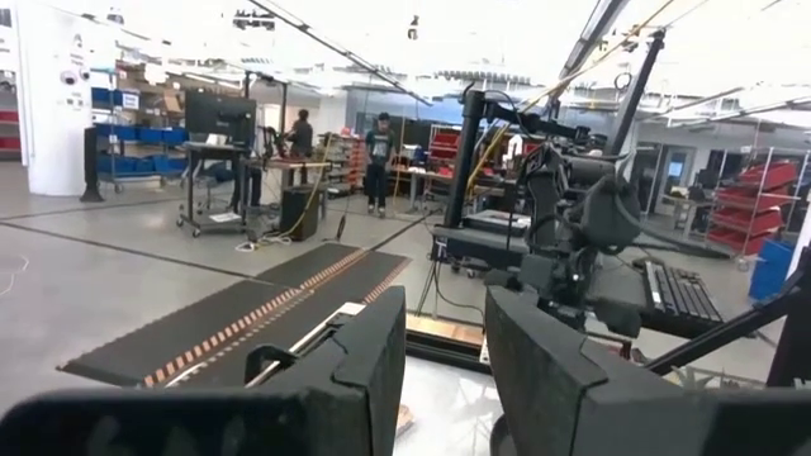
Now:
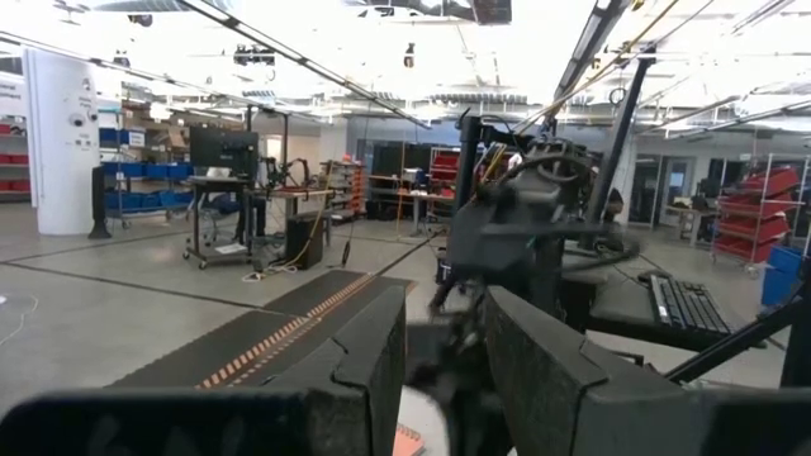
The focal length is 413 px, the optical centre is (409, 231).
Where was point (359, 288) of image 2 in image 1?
[352, 262]
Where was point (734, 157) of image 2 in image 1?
[734, 149]
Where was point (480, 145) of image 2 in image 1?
[483, 122]
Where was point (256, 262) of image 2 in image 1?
[250, 232]
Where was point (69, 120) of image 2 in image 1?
[60, 78]
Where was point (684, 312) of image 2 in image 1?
[678, 299]
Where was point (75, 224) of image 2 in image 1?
[67, 186]
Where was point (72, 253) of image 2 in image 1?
[64, 215]
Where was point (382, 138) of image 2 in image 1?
[381, 113]
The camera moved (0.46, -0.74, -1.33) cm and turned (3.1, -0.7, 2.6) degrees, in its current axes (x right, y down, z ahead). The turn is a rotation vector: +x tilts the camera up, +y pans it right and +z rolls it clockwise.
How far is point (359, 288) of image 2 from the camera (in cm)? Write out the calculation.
In image 1: (352, 262)
Lens distortion: small
With the camera's turn undone = (352, 262) rotated by (-3.1, 0.7, -2.6) degrees = (359, 287)
Disparity in y = 287 - 288 = -1 px, too small to triangulate
Depth ≈ 386.0 cm
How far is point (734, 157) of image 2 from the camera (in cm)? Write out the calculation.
In image 1: (734, 149)
Lens distortion: small
With the camera's turn undone = (734, 149) rotated by (-3.1, 0.7, -2.6) degrees = (735, 157)
Disparity in x = 735 - 734 = 1 px, too small to triangulate
Depth ≈ 516.2 cm
